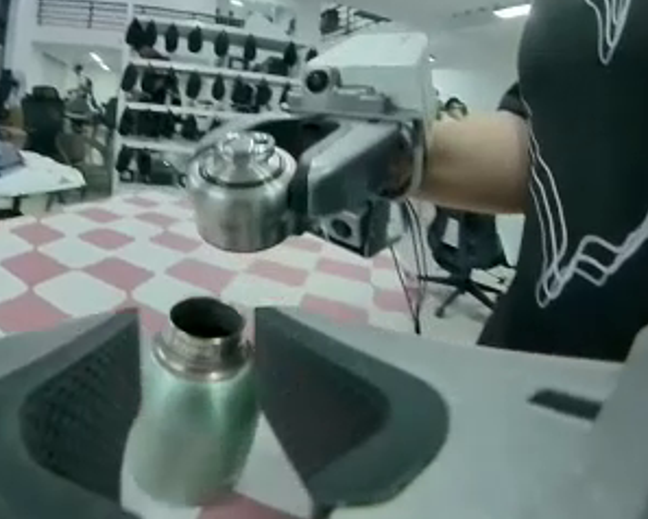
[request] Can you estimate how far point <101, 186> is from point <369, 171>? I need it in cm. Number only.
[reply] 324.8
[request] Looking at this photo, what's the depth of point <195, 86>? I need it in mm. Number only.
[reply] 2630
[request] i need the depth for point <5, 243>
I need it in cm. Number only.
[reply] 32.2
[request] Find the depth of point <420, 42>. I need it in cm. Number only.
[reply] 21.6
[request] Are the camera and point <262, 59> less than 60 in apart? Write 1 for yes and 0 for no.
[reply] 0
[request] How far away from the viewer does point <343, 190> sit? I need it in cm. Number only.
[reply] 15.8
